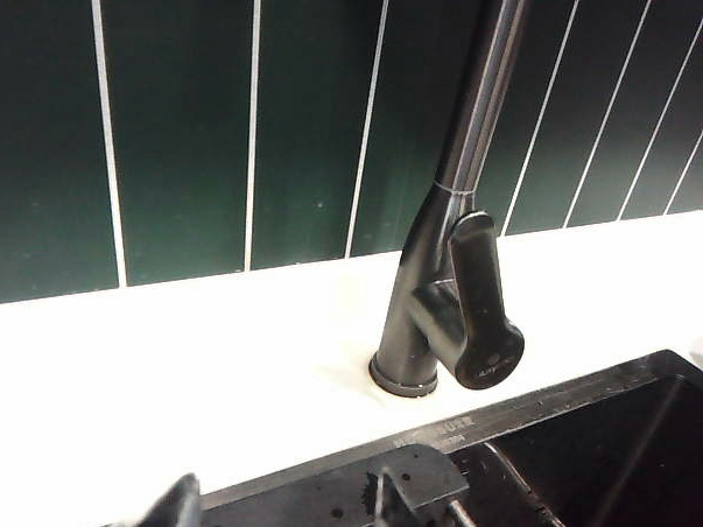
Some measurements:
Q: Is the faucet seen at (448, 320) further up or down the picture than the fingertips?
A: up
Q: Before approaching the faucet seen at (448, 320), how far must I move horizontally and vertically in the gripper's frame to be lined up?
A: right: 6.8 centimeters; down: 8.3 centimeters
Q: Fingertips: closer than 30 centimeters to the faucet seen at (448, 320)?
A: yep
